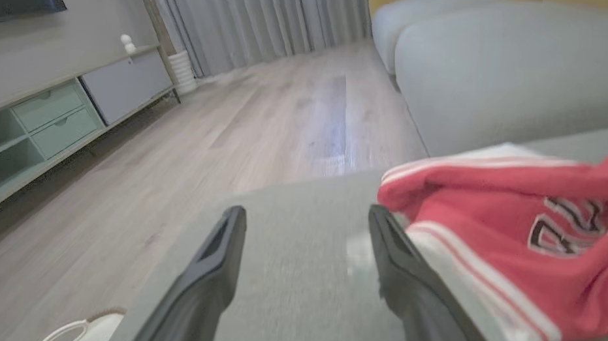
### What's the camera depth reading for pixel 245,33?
Roughly 353 cm.

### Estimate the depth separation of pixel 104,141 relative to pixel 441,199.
Around 210 cm deeper.

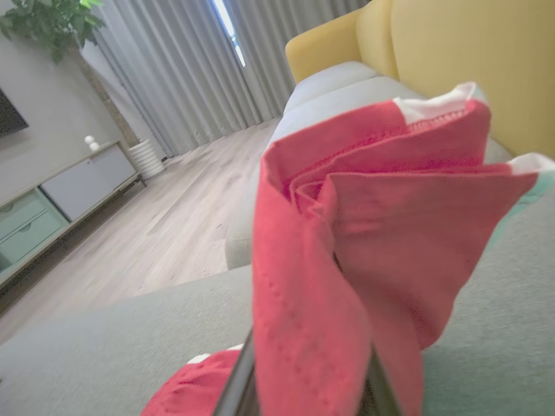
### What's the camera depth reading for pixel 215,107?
Roughly 364 cm.

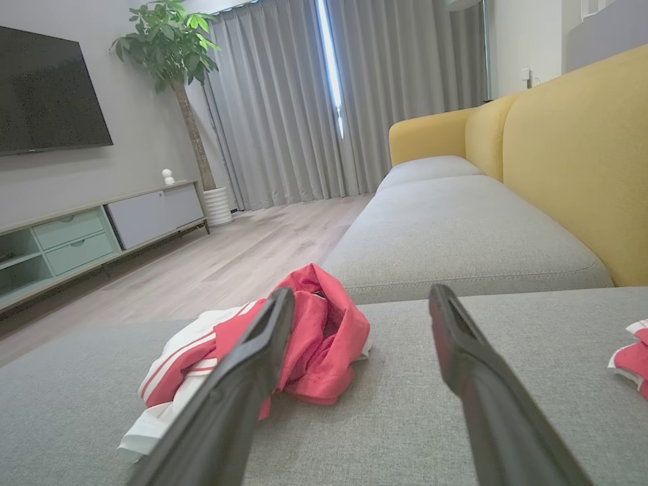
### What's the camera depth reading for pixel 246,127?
Roughly 395 cm.

